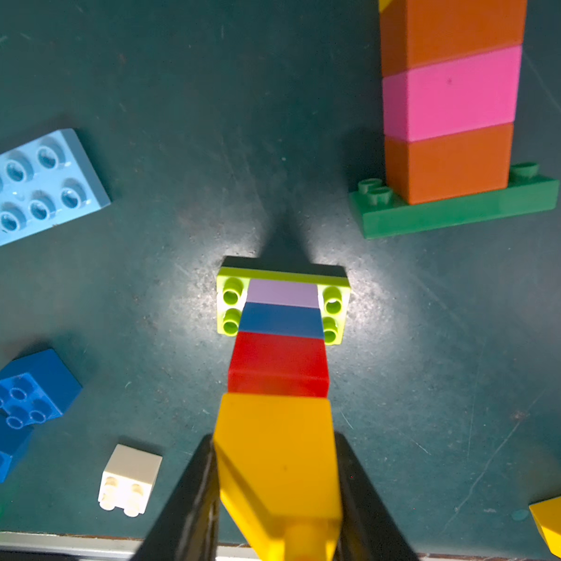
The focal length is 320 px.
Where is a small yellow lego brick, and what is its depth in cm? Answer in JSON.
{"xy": [275, 449], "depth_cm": 8.1}
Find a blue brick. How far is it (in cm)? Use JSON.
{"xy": [35, 188], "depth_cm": 13.7}
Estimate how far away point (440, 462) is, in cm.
20.6
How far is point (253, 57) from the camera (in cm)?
12.1
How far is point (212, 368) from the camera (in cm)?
18.6
